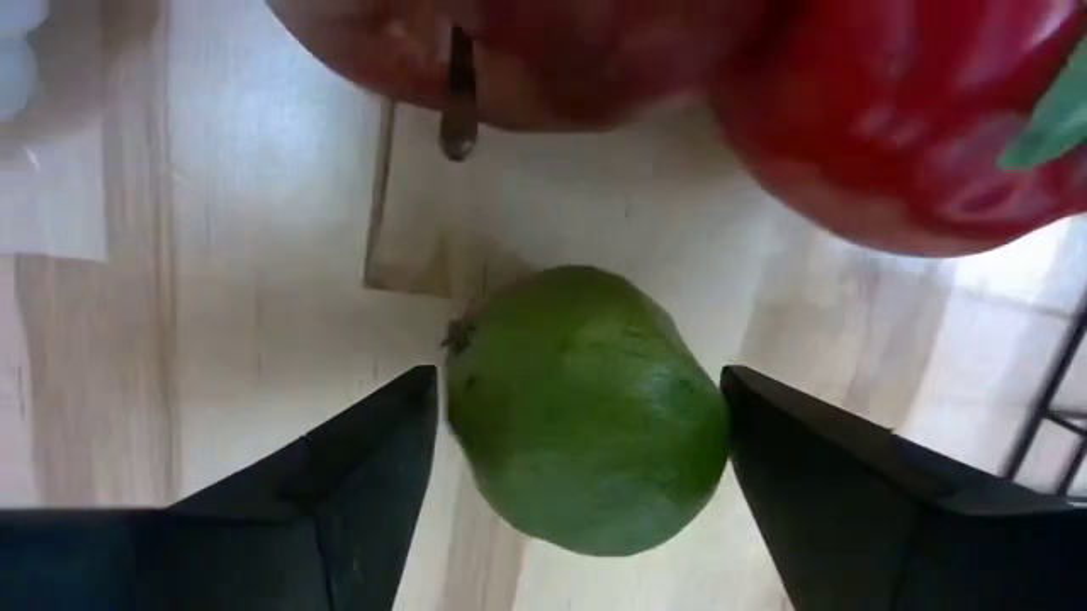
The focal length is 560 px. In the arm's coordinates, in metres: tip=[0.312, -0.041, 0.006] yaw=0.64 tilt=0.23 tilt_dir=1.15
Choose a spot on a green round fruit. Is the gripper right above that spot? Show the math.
Green round fruit: pixel (585, 408)
Going straight down, the gripper lands at: (595, 395)
Offset right in the image ≈ -0.009 m
Offset up in the image ≈ 0.009 m, after correcting for the viewing angle (in raw pixels, the point is below the landing spot)
Image right, in the arm's axes = (cos(yaw), sin(yaw)) = (cos(0.64), sin(0.64)) = (0.802, 0.597)
Image up, in the arm's axes = (-sin(yaw), cos(yaw)) = (-0.597, 0.802)
Move = offset right * image right + offset up * image up = -0.009 * (0.802, 0.597) + 0.009 * (-0.597, 0.802) = (-0.013, 0.002) m
Target = tip + move = (0.312, -0.041) + (-0.013, 0.002) = (0.299, -0.039) m
Length of the move = sqrt((-0.013)^2 + 0.002^2) = 0.013 m
Lined up (within 0.02 m)? 0.013 < 0.02, so yes
